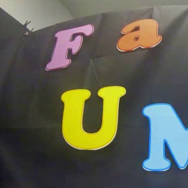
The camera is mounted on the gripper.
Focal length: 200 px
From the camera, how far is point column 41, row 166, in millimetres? 878 millimetres
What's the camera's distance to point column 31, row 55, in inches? 46.6 inches
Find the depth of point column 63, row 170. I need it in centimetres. 83.0 centimetres
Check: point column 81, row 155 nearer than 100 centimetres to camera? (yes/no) Yes
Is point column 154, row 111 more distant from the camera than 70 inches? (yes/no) No
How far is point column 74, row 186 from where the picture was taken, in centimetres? 79.0 centimetres
